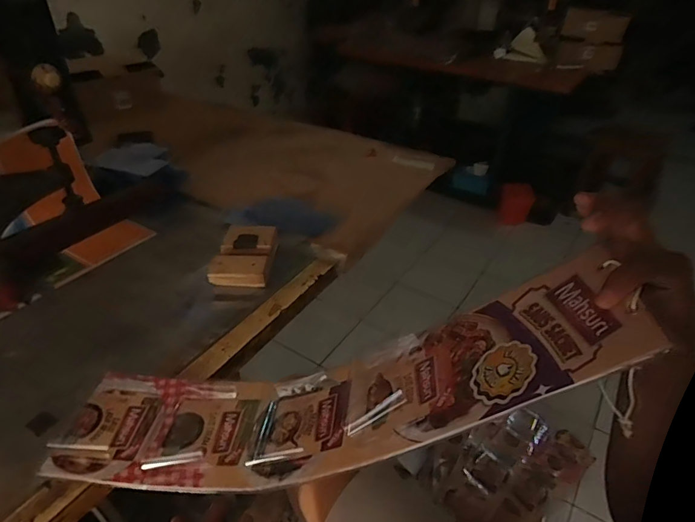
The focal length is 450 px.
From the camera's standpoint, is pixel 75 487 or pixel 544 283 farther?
pixel 75 487

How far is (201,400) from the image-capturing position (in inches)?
19.54

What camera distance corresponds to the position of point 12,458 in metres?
0.450

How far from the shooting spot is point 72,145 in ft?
2.555

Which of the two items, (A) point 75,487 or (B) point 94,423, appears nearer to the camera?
(A) point 75,487

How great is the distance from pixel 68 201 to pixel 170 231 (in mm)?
225

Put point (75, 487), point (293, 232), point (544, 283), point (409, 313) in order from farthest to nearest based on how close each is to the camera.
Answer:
point (409, 313) → point (293, 232) → point (75, 487) → point (544, 283)

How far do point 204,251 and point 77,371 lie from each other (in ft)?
0.885

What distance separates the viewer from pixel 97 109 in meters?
1.118

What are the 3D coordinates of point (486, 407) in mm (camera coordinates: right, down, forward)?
(99, 105, 326)

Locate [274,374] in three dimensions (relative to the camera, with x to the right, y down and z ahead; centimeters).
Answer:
(-27.5, 42.6, 170.5)

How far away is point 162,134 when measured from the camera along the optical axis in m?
1.184

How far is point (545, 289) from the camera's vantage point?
376 mm

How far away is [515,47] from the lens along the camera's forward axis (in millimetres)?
2447

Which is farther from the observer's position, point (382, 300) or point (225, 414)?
point (382, 300)

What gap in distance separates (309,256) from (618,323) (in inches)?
19.46

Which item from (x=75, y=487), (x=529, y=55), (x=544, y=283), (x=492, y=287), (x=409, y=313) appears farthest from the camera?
(x=529, y=55)

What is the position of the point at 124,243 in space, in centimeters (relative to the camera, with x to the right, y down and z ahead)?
(-37.3, -2.9, 76.1)

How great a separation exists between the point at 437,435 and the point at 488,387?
52 mm

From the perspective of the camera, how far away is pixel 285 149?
1106mm

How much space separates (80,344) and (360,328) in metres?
1.445

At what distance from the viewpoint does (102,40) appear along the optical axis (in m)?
1.950

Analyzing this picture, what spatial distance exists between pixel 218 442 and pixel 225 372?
0.117m
